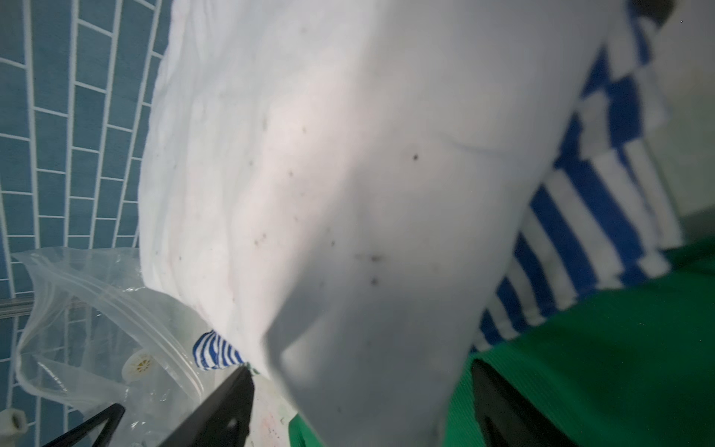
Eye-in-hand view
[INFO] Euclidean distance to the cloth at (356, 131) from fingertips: 3.2 in
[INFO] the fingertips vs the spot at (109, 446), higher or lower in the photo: higher
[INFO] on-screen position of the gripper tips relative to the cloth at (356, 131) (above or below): below
